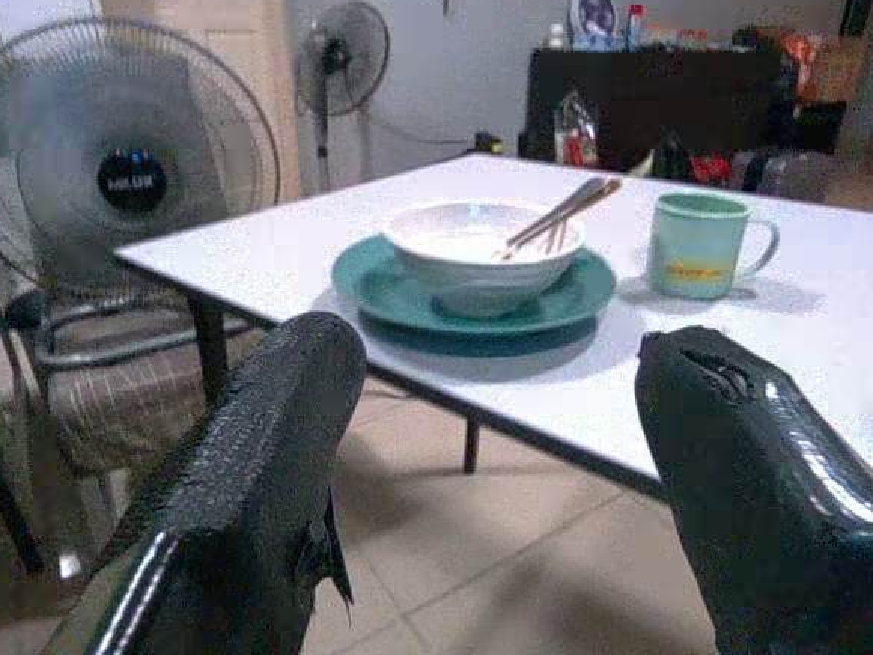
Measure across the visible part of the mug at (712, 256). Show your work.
Actual size ≈ 8.8 cm
Opposite edges: (707, 298), (720, 198)
Apparent size = sqrt((720 - 707)^2 + (298 - 198)^2) = 101 px
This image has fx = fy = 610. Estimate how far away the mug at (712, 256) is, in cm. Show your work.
Depth = focal length * actual size / apparent size = 610 * 8.8 / 101 = 53.1 cm
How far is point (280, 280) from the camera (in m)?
0.529
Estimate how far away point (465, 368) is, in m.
0.408
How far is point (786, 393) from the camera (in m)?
0.071
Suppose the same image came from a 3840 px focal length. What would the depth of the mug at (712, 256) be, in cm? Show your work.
Depth = focal length * actual size / apparent size = 3840 * 8.8 / 101 = 334.6 cm
